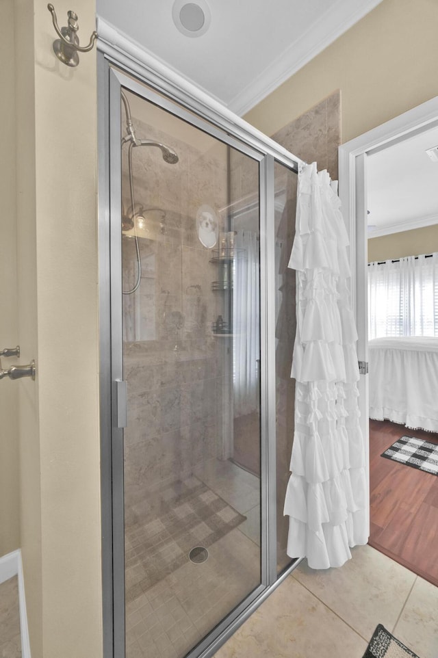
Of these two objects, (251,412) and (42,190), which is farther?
(251,412)

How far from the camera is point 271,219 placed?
1.32 m

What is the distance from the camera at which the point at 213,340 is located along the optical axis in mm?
1158

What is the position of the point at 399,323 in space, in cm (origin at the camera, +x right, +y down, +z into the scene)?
(335, -11, 546)

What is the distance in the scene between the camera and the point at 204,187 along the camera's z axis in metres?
1.11

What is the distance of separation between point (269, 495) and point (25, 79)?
1675mm

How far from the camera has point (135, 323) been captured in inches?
35.7

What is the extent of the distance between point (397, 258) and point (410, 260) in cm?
24

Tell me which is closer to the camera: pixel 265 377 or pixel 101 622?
pixel 101 622

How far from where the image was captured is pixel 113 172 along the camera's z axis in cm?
83

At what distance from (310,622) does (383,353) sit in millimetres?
2714

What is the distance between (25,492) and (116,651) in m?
0.57

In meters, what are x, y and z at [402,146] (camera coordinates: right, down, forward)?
(1.76, -1.76, 2.83)

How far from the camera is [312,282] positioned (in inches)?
51.2

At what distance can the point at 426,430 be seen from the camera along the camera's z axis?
2.90 metres

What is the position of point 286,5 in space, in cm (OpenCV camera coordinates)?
(33, -158, 143)

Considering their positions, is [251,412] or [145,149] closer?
[145,149]

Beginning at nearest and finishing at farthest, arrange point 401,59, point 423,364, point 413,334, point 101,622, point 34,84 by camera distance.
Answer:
point 34,84
point 101,622
point 401,59
point 423,364
point 413,334

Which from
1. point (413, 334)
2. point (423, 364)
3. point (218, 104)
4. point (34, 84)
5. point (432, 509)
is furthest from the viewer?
point (413, 334)

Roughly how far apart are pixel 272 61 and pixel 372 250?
194 inches

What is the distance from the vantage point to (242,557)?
4.04 ft

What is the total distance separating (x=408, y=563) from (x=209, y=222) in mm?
1866

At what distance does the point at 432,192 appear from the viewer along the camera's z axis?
3.95 m
